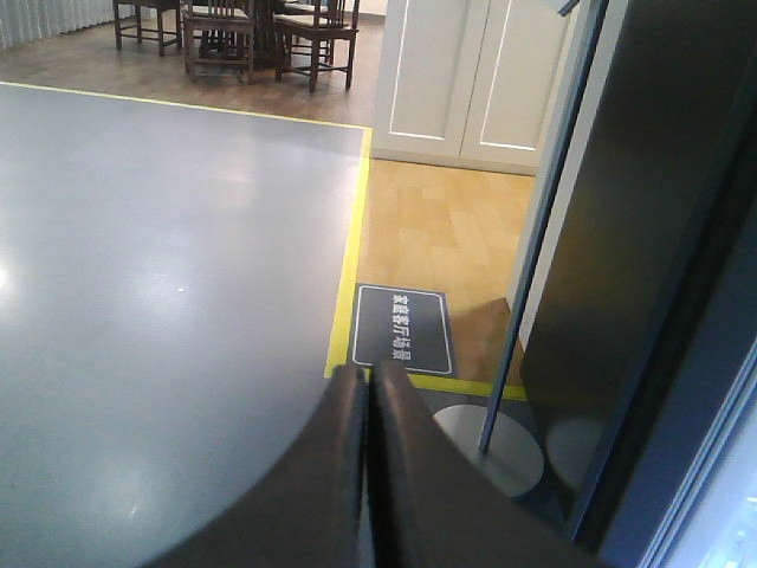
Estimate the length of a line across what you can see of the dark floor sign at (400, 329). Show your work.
Actual size: about 29.8 cm
Opposite edges: (353, 324), (451, 335)
Size in the image = sqrt((451 - 353)^2 + (335 - 324)^2) = 99 px
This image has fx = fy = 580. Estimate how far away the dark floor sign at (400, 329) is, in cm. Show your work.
Depth = focal length * actual size / size in the image = 580 * 29.8 / 99 = 174.6 cm
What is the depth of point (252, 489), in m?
0.073
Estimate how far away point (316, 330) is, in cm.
170.9
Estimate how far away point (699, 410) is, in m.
0.434
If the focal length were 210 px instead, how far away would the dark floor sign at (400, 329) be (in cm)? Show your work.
Depth = focal length * actual size / size in the image = 210 * 29.8 / 99 = 63.2 cm
